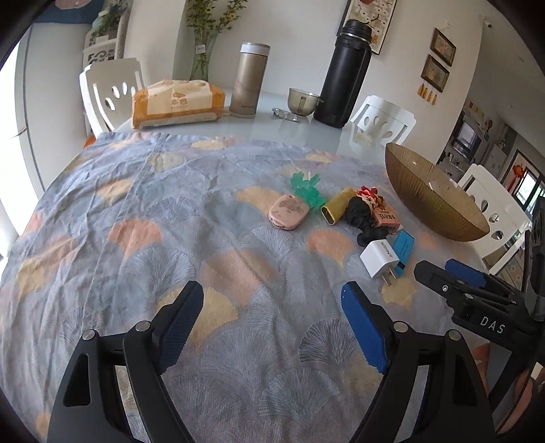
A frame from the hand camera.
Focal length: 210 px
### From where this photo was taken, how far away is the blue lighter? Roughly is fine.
~21 centimeters.

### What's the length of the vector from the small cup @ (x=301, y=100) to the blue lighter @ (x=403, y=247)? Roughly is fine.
~54 centimeters.

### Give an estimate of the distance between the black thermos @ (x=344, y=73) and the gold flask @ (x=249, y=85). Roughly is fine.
~30 centimeters.

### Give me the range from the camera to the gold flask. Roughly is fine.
~41 centimeters.

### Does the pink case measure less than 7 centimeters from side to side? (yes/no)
Yes.

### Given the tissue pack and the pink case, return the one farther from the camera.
The tissue pack.

